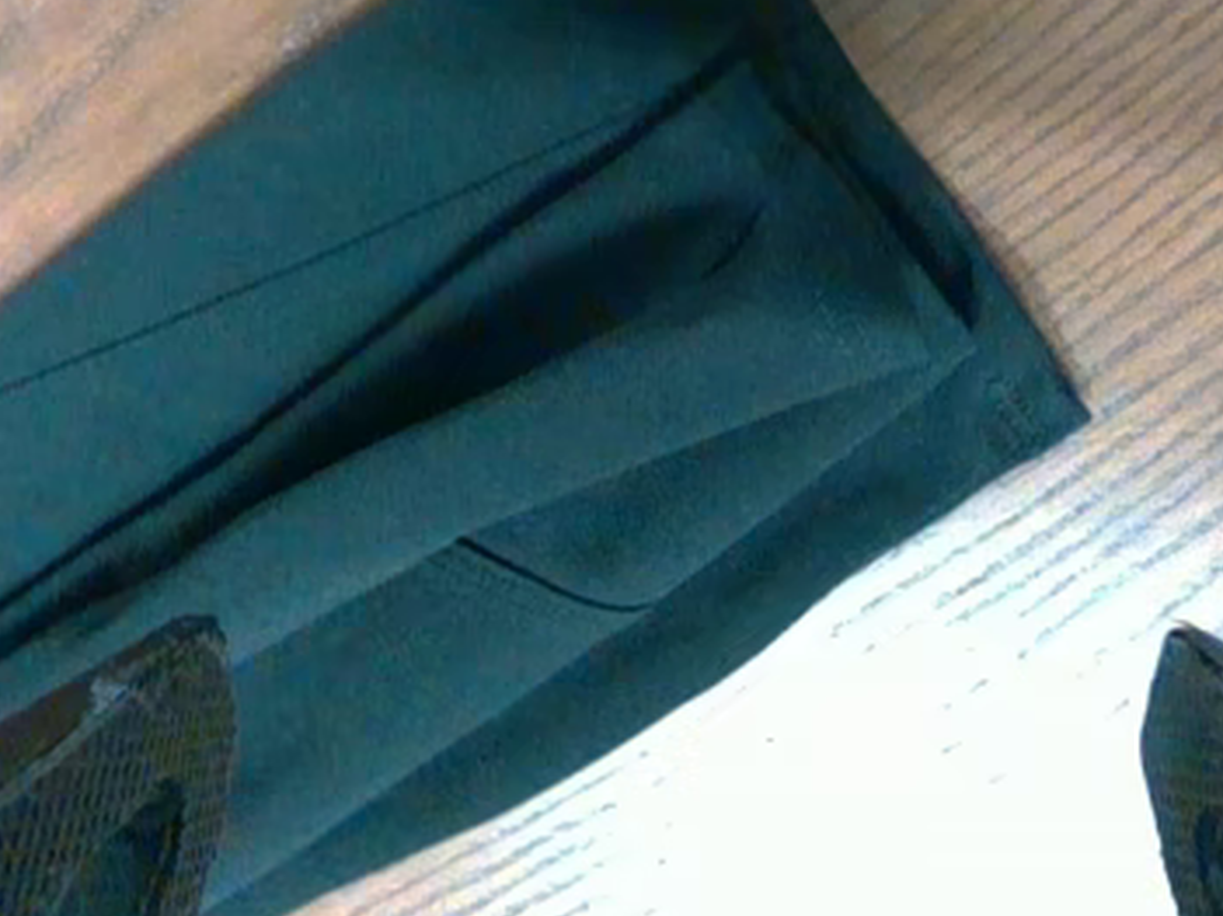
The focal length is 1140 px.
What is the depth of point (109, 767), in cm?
8.0
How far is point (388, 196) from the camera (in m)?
0.21
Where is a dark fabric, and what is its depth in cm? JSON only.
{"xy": [541, 346], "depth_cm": 20.7}
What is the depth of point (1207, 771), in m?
0.09
